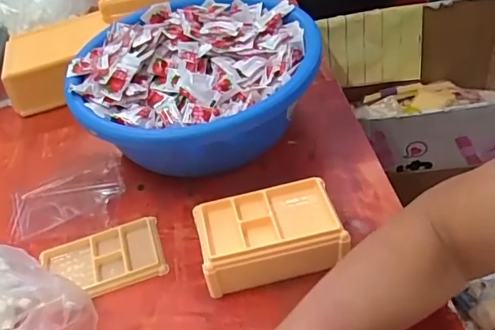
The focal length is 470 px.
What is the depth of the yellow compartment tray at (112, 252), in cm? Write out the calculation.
Edges: (41, 265), (157, 227)
Actual span ≈ 13.4 cm
Apparent span = √((157 - 41)² + (265 - 227)²) = 122 px
Distance from the camera = focal length · actual span / apparent span = 470 · 13.4 / 122 = 51.6 cm
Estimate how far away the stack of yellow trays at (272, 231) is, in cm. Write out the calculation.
Edges: (202, 272), (348, 234)
Actual span ≈ 15.3 cm
Apparent span = √((348 - 202)² + (272 - 234)²) = 151 px
Distance from the camera = focal length · actual span / apparent span = 470 · 15.3 / 151 = 47.6 cm
